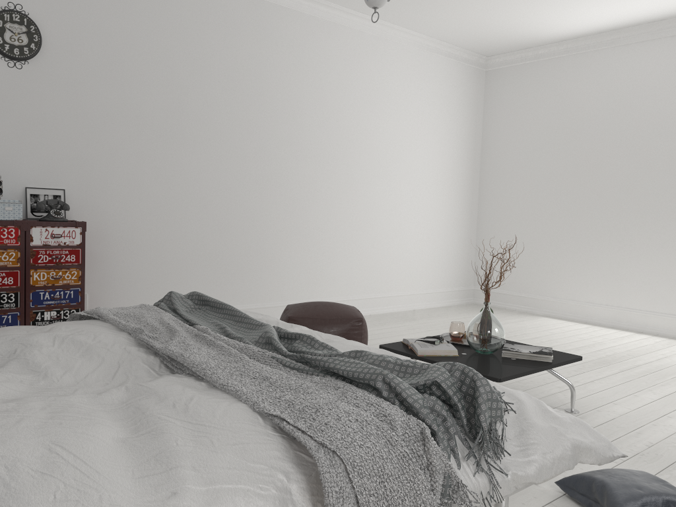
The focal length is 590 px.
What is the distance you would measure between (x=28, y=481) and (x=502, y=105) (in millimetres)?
6880

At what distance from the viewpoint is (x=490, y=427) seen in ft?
5.42

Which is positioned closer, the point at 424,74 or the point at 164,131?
the point at 164,131

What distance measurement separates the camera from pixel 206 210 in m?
4.91

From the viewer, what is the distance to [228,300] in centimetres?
511

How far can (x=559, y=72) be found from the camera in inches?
256

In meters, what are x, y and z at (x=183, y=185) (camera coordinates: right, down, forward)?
(-1.25, -0.56, 4.76)

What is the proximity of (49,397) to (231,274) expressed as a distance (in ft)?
11.8

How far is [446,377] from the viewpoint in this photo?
5.43 ft

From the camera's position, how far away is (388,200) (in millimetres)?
6303

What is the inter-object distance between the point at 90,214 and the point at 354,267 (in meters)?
2.68

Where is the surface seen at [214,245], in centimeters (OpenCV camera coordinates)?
(-105, -7, 498)

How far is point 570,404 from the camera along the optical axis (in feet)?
10.8

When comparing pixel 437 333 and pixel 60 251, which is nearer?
pixel 60 251

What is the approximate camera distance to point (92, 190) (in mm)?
4294

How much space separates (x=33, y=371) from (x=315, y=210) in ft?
13.1

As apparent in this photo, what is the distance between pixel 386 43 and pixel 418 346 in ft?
13.0

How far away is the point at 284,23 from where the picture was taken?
5267 millimetres

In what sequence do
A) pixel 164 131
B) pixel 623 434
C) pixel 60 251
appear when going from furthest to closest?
pixel 164 131 > pixel 60 251 > pixel 623 434

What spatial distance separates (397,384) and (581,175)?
5509 mm

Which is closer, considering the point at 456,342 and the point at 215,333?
the point at 215,333

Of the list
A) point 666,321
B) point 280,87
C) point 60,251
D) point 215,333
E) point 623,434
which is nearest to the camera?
point 215,333

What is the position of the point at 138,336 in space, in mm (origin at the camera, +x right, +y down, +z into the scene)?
(-756, 315, 2223)
